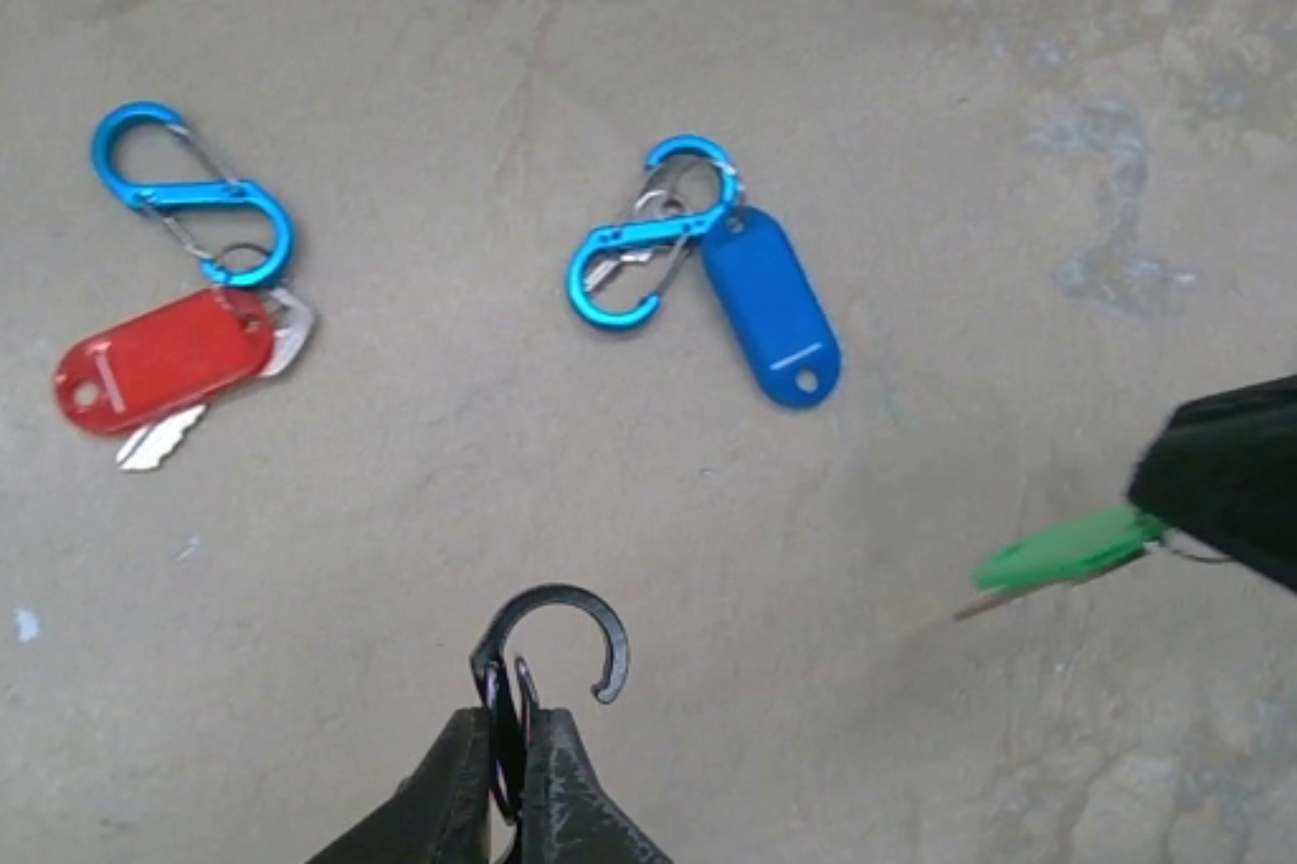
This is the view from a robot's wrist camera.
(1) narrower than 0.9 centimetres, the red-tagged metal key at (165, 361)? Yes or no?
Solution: No.
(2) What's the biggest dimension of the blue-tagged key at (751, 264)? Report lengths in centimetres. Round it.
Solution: Around 5 centimetres long.
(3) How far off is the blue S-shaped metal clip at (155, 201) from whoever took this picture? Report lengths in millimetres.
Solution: That's 216 millimetres.
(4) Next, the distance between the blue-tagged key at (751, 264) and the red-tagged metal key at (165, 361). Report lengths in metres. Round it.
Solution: Around 0.13 metres, point to point.
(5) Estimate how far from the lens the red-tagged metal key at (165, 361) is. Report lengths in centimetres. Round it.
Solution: 21 centimetres or so.
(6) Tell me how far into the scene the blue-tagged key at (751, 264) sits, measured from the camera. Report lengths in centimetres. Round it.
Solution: 23 centimetres, roughly.
